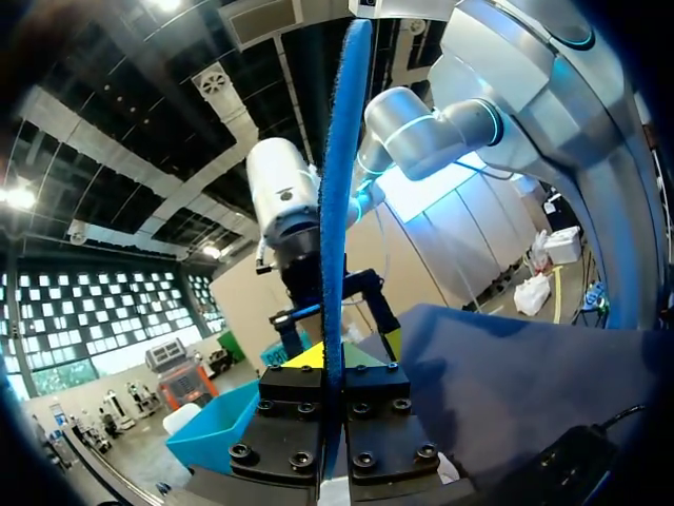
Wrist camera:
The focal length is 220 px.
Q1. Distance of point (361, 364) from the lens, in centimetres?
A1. Somewhere near 9 centimetres.

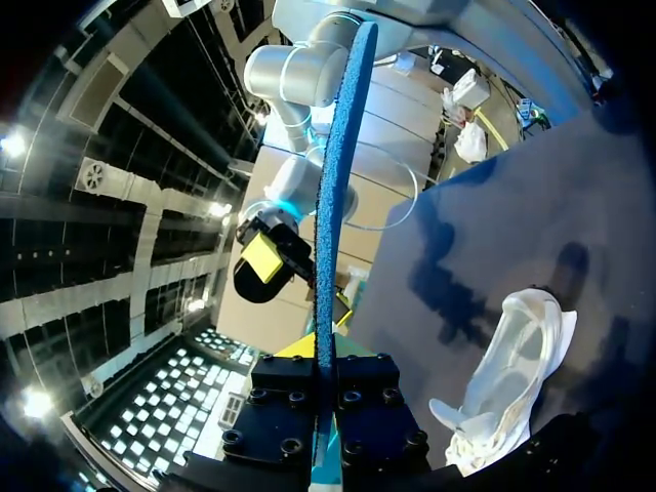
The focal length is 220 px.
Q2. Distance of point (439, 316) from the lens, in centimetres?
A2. Somewhere near 42 centimetres.

